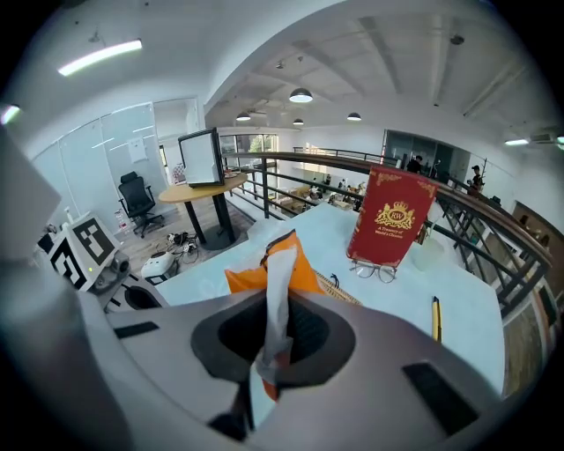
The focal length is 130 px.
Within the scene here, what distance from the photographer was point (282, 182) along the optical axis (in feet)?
14.558

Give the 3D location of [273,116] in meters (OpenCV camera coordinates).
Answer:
(-0.289, -4.338, 4.560)

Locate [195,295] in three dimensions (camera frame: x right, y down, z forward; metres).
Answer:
(-0.223, 0.189, 0.287)

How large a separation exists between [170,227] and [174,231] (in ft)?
0.660

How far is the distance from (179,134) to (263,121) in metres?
3.379

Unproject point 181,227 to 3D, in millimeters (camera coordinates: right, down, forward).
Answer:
(-1610, 75, 1879)

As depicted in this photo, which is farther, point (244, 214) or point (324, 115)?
point (324, 115)

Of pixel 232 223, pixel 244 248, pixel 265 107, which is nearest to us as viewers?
pixel 244 248

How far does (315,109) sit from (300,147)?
1.751 meters

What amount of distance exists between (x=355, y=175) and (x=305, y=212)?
5.214 meters

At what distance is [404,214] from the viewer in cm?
25.8

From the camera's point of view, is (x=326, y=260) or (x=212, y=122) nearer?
(x=326, y=260)

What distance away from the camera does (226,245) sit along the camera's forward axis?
1519mm

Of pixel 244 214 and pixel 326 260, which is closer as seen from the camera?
pixel 326 260

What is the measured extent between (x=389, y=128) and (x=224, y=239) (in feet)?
19.773

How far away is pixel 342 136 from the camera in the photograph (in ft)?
14.596

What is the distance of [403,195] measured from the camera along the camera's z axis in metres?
0.241

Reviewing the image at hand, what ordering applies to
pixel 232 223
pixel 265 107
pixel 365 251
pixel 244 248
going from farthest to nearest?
pixel 265 107 → pixel 232 223 → pixel 244 248 → pixel 365 251

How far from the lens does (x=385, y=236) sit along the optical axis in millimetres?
302

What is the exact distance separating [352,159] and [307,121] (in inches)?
234.18

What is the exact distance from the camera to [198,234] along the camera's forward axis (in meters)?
1.473

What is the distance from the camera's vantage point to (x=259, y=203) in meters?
2.025

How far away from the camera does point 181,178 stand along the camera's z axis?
2732 mm
